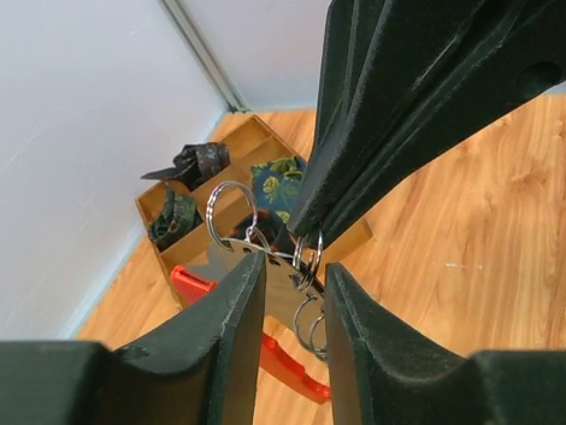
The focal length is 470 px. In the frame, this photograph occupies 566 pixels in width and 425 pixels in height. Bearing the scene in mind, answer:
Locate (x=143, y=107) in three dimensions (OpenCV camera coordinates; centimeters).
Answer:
(-24.7, -18.6, 84.0)

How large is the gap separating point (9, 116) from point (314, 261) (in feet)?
2.18

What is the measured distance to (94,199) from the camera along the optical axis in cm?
77.5

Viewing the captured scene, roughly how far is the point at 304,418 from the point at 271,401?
46 millimetres

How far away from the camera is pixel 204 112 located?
0.96 metres

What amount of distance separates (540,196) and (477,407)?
0.59 metres

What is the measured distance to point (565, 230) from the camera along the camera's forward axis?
0.50 meters

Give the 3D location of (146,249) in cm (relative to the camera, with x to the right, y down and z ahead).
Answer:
(-23.1, 6.3, 80.0)

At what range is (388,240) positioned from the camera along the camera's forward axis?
0.60 meters

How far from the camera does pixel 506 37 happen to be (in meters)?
0.09

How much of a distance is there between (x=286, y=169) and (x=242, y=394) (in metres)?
0.61

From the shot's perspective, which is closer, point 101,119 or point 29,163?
point 29,163

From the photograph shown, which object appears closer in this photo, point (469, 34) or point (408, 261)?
point (469, 34)

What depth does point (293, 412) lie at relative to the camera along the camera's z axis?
1.660 feet

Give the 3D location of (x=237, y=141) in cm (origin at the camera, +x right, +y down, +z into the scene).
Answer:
(-7.8, -12.4, 82.2)

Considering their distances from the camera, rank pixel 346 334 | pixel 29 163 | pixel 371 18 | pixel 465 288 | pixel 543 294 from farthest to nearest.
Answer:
pixel 29 163
pixel 465 288
pixel 543 294
pixel 371 18
pixel 346 334

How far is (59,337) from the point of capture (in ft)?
2.43

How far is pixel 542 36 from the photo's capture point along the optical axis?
0.09m

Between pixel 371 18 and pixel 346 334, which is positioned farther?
pixel 371 18

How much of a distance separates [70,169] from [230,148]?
25.7cm

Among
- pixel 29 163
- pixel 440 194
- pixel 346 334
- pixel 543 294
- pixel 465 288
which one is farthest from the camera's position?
pixel 29 163

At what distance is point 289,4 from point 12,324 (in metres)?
0.65

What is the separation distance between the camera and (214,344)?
0.260 feet
